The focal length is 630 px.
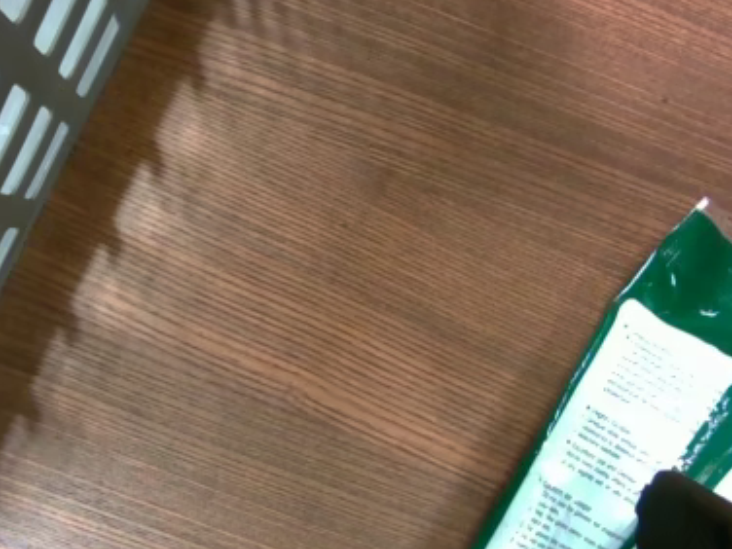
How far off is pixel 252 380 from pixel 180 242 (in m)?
0.06

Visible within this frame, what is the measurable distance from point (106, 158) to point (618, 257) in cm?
21.1

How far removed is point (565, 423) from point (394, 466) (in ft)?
0.23

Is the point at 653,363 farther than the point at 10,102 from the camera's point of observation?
Yes

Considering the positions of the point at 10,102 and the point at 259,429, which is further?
the point at 259,429

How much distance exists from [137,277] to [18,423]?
7.5cm

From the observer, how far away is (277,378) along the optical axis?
0.25 m

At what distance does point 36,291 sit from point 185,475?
0.310 feet

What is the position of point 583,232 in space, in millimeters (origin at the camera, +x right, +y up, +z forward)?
(88, 17, 268)

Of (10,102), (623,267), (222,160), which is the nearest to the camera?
(10,102)

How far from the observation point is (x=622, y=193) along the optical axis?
0.27m

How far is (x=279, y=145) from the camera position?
0.25m

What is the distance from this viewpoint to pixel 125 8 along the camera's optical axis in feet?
0.69

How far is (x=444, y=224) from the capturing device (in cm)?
26.0

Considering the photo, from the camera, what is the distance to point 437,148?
0.26m

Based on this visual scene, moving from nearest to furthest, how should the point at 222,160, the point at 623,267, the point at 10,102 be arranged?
the point at 10,102 < the point at 222,160 < the point at 623,267

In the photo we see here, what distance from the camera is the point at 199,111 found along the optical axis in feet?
0.81

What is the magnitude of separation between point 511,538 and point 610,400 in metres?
0.07

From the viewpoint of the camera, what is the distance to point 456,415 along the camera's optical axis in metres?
0.26

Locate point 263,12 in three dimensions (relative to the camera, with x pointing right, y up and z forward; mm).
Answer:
(-41, 105, 252)

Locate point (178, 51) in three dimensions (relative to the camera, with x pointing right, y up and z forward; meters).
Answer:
(-0.075, 0.089, 0.247)

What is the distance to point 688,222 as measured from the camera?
0.27 m
